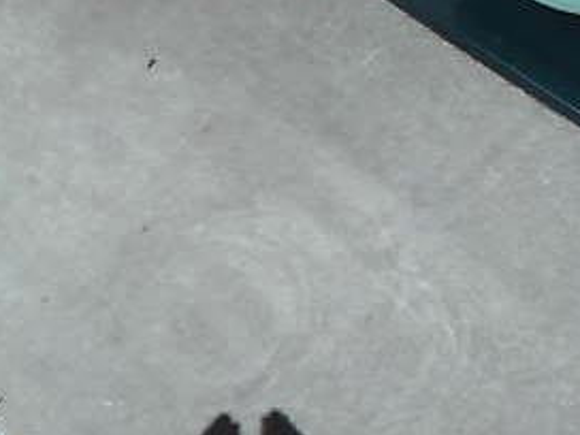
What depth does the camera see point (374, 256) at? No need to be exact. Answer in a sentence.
The range from the camera to point (374, 256) is 36 cm.

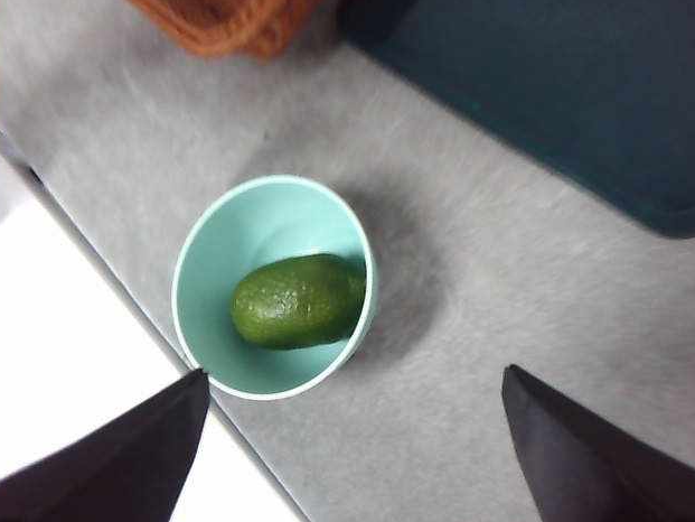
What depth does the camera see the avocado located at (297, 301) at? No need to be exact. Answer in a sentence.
The range from the camera to the avocado located at (297, 301) is 26 cm.

